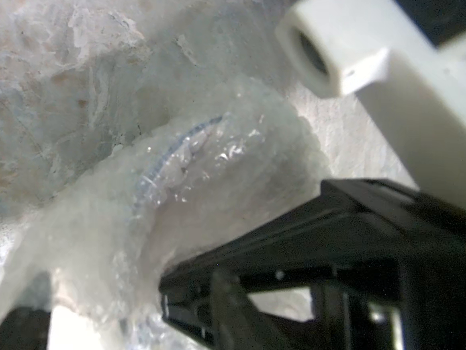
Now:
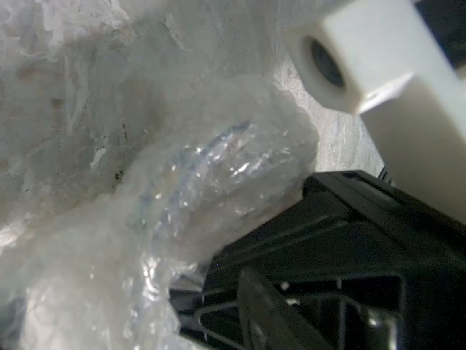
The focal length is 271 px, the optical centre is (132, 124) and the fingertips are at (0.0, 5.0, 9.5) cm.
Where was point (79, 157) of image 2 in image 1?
[99, 149]
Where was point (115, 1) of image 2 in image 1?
[132, 25]
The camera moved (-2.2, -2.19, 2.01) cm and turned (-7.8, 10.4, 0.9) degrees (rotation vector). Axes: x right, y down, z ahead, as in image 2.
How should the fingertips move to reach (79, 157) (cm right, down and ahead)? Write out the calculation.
In image 1: (99, 149)
Lens distortion: small
Corrected for the turn = (99, 149) rotated by (7.8, -10.4, -0.9) degrees = (48, 113)
Shift in y = 113 - 157 = -44 px
Pixels from centre = 113 - 124 = -11 px
Depth = (focal length * move down - pixels from centre * move ahead) / shift = (271 * (-2.19) - (-11) * 2.01) / (-44) = (-593.49 - (-22.11)) / (-44) = -571.38 / (-44) = 13.0 cm
Right of the camera ~ -2.5 cm
Down from the camera ~ 1.4 cm
Offset = (right, down, depth) - fingertips = (-2.5, 1.4, 13.0) - (0.0, 5.0, 9.5) = (-2.5, -3.6, 3.5) cm
If I closed now, would that point be between the fingertips? no
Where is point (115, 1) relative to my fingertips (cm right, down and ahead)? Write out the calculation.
In image 1: (132, 25)
Lens distortion: small
Corrected for the turn = (132, 25) rotated by (7.8, -10.4, -0.9) degrees = (79, -21)
Shift in x = 79 - 115 = -36 px
Pixels from centre = 79 - 132 = -53 px
Depth = (focal length * move right - pixels from centre * move ahead) / shift = (271 * (-2.2) - (-53) * 2.01) / (-36) = (-596.2 - (-106.53)) / (-36) = -489.67 / (-36) = 13.6 cm
Right of the camera ~ -0.9 cm
Down from the camera ~ -5.8 cm
Offset = (right, down, depth) - fingertips = (-0.9, -5.8, 13.6) - (0.0, 5.0, 9.5) = (-0.9, -10.8, 4.1) cm
If I closed now, would that point be between the fingertips? no
